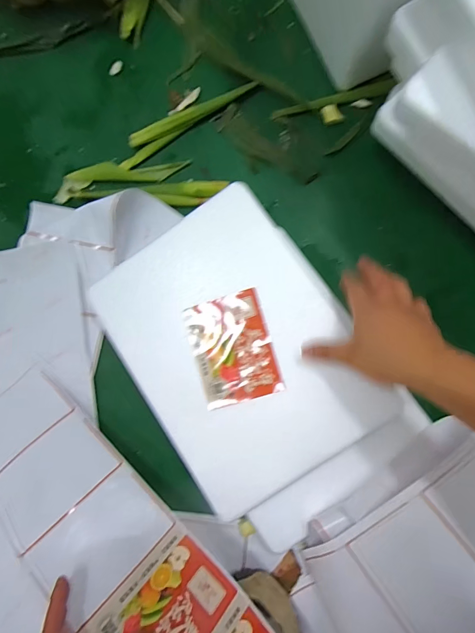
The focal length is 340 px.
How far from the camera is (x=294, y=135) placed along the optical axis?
1.598ft

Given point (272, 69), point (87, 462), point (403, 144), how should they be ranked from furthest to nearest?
1. point (272, 69)
2. point (87, 462)
3. point (403, 144)

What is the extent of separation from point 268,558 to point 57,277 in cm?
47.7

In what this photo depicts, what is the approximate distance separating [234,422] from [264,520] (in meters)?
0.136

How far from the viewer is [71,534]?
0.378m

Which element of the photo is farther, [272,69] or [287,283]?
[272,69]

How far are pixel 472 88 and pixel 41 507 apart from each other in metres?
0.615

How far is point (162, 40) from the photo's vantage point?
0.513 metres

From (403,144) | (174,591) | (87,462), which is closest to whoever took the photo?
(174,591)

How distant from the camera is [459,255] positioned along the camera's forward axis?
452 millimetres

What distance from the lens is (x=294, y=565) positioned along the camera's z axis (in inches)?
17.47

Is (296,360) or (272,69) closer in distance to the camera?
(296,360)

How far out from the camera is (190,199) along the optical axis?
0.484 meters

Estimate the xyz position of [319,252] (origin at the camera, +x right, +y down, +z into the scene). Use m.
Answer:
(0.117, -0.092, 0.486)

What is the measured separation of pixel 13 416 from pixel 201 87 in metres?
0.531

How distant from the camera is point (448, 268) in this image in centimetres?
45.6

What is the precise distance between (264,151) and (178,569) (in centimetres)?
53.7

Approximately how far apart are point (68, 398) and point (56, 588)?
208 millimetres

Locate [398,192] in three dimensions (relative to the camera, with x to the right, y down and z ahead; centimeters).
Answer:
(22.1, -17.0, 46.7)

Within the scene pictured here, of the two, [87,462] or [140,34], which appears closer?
[87,462]

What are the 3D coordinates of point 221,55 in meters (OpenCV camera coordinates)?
(-0.023, -0.384, 0.502)

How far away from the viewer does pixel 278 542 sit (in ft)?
1.399

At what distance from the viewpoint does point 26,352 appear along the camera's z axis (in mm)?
487
